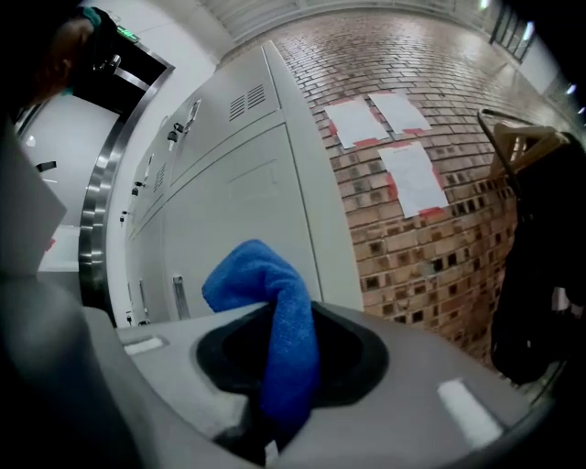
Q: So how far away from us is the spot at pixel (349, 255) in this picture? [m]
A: The camera is 0.104 m from the spot at pixel (349, 255).
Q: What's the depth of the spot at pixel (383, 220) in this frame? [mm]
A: Its depth is about 461 mm.
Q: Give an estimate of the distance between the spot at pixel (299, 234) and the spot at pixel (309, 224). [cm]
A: approx 1.2 cm
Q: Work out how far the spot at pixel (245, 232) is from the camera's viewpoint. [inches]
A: It's roughly 5.5 in from the lens.
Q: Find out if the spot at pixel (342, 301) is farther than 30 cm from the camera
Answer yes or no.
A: No.
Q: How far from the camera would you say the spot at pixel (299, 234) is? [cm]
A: 12.0 cm or so.
